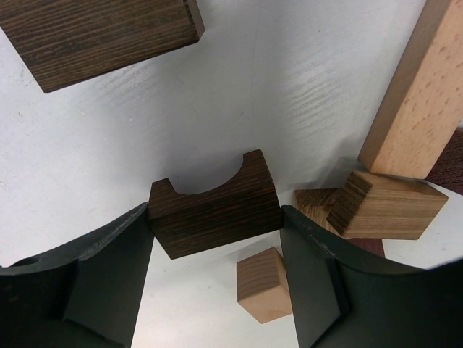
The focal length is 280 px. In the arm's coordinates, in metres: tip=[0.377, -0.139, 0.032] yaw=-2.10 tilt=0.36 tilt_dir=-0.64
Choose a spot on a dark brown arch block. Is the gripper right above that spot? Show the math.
Dark brown arch block: pixel (190, 224)
Going straight down, the gripper lands at: (218, 210)
Error right in the image ~ -0.013 m
Error up in the image ~ 0.004 m
Image right, in the arm's axes = (cos(yaw), sin(yaw)) = (cos(-2.10), sin(-2.10)) = (-0.505, -0.863)
Image up, in the arm's axes = (-sin(yaw), cos(yaw)) = (0.863, -0.505)
Move = error right * image right + error up * image up = -0.013 * (-0.505, -0.863) + 0.004 * (0.863, -0.505) = (0.010, 0.009) m
Target = tip + move = (0.377, -0.139) + (0.010, 0.009) = (0.387, -0.130) m
Distance to move = sqrt(0.010**2 + 0.009**2) = 0.013 m
Lined up (within 0.02 m)? 0.013 < 0.02, so yes
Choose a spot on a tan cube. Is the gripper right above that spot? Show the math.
Tan cube: pixel (261, 273)
Going straight down, the gripper lands at: (218, 210)
Error right in the image ~ 0.026 m
Error up in the image ~ -0.048 m
Image right, in the arm's axes = (cos(yaw), sin(yaw)) = (cos(-2.10), sin(-2.10)) = (-0.505, -0.863)
Image up, in the arm's axes = (-sin(yaw), cos(yaw)) = (0.863, -0.505)
Move = error right * image right + error up * image up = 0.026 * (-0.505, -0.863) + (-0.048) * (0.863, -0.505) = (-0.055, 0.002) m
Target = tip + move = (0.377, -0.139) + (-0.055, 0.002) = (0.322, -0.137) m
Distance to move = sqrt((-0.055)**2 + 0.002**2) = 0.055 m
Lined up (within 0.02 m)? 0.055 >= 0.02, so no
